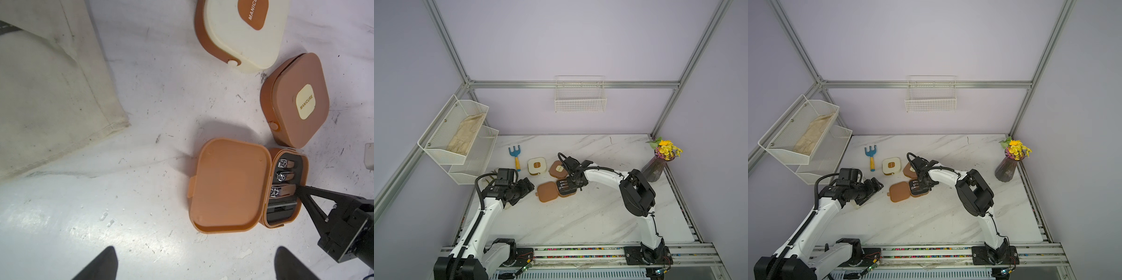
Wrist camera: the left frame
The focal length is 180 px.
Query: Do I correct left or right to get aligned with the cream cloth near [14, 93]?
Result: Left
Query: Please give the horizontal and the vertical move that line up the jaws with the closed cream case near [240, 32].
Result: Right: 2 inches, up: 4 inches
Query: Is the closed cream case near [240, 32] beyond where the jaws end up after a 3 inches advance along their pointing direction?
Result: Yes
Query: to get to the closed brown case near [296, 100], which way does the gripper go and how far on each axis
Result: Right: 5 inches, up: 2 inches, forward: 8 inches
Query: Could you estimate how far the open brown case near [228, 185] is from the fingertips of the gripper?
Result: 6 inches
